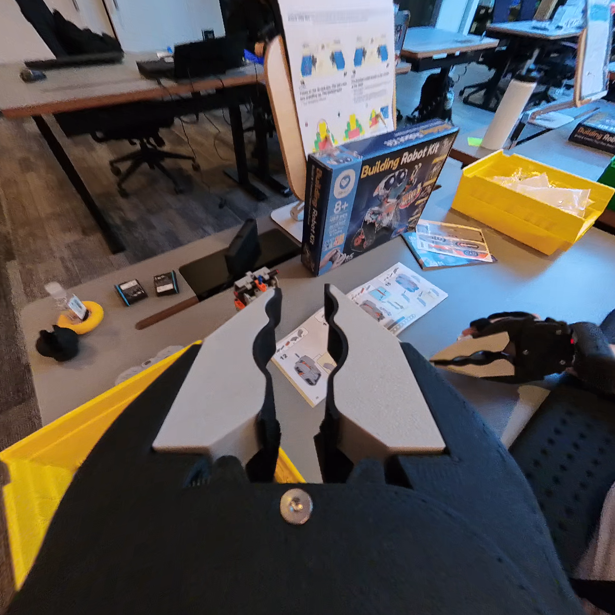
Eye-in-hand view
### Which has more distance from the camera: pixel [522, 337] or pixel [303, 194]?
pixel [303, 194]

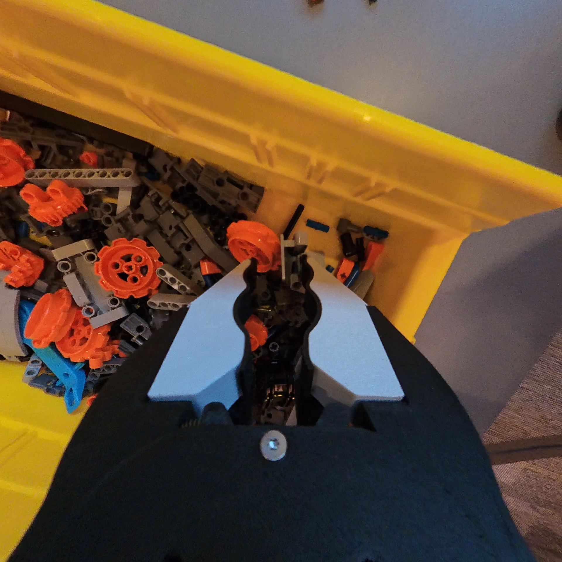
### Which has more distance from the camera: pixel [256, 260] or pixel [333, 308]?
pixel [256, 260]

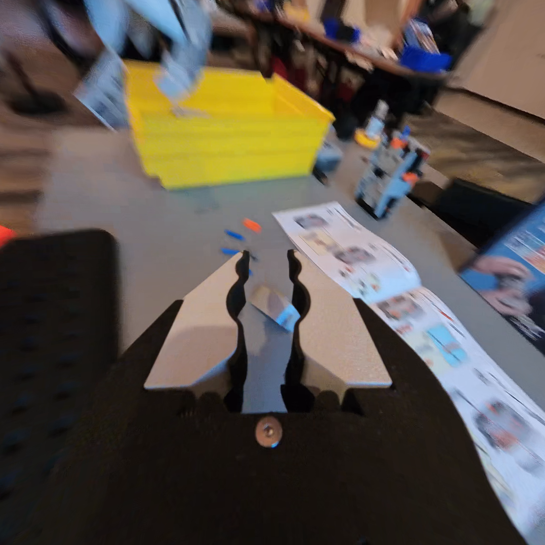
### Which has more distance from the camera: pixel [408, 215] or pixel [3, 67]?
pixel [3, 67]

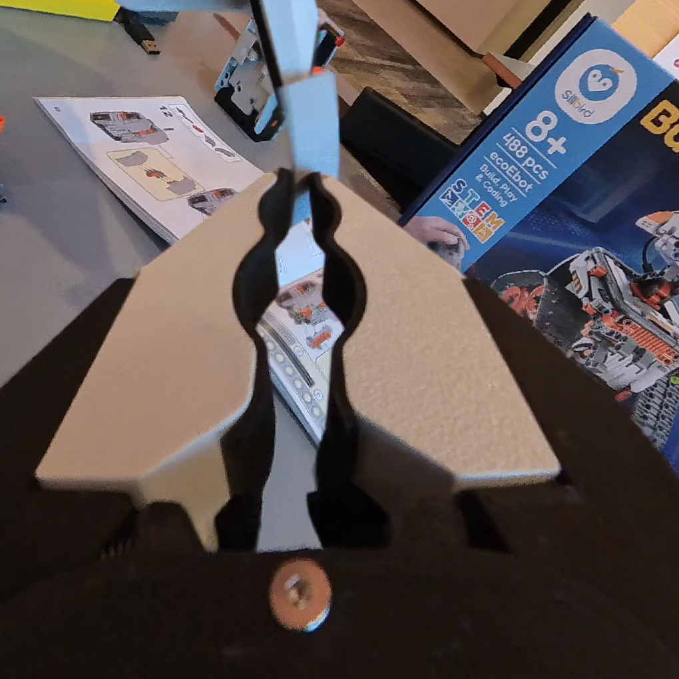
### Which has more distance from the camera: pixel [502, 154] or pixel [168, 455]?
pixel [502, 154]

